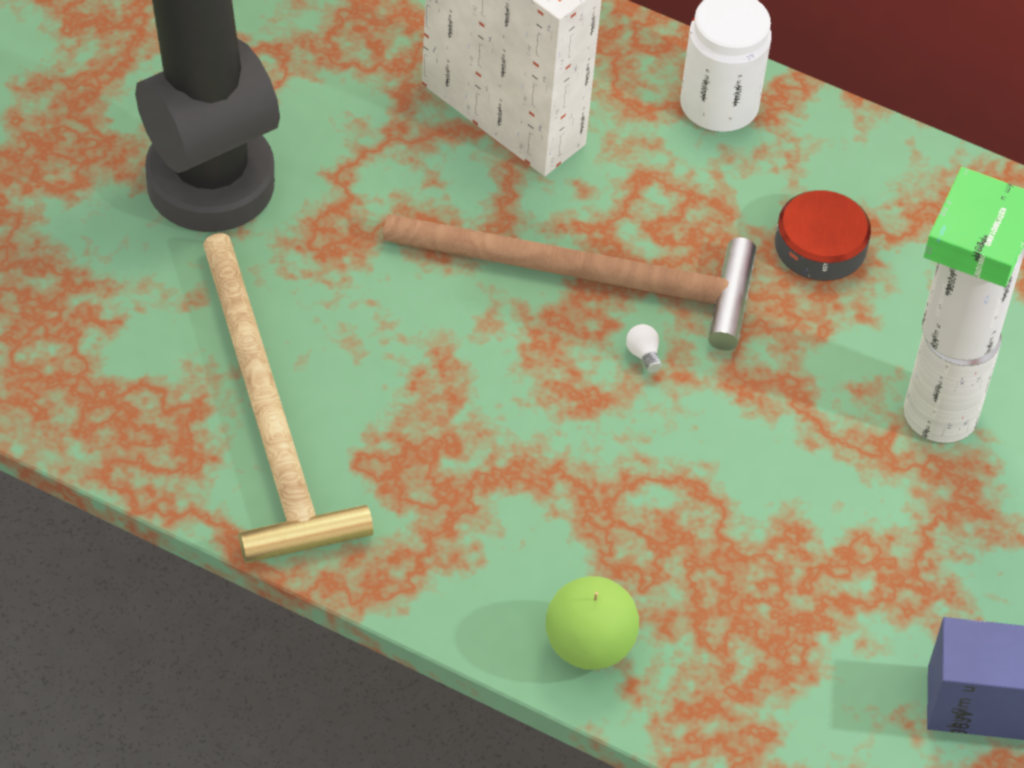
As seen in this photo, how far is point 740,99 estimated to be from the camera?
287.3 centimetres

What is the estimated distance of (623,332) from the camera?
2.766 metres

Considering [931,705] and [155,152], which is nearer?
[931,705]

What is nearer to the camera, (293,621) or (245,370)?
(245,370)

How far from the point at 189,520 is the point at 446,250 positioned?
0.363 m

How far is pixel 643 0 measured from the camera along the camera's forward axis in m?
3.226

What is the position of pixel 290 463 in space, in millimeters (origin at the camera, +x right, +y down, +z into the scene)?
(-188, 68, 2632)

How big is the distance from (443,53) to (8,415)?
535mm

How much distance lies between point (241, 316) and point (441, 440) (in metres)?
0.211

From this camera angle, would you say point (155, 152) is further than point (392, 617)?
Yes

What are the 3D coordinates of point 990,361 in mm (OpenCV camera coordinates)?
(406, -19, 2625)

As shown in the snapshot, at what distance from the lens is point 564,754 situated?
3.486m

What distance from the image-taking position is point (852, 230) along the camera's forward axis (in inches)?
110.40

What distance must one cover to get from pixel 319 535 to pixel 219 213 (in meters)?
0.354

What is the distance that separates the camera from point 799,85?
9.687ft

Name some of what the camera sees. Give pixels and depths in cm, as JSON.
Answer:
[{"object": "can", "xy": [947, 393], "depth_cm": 265.0}, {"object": "jar", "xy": [725, 63], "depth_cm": 283.0}]

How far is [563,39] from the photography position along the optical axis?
8.945ft

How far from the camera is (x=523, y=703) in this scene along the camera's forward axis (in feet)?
8.315
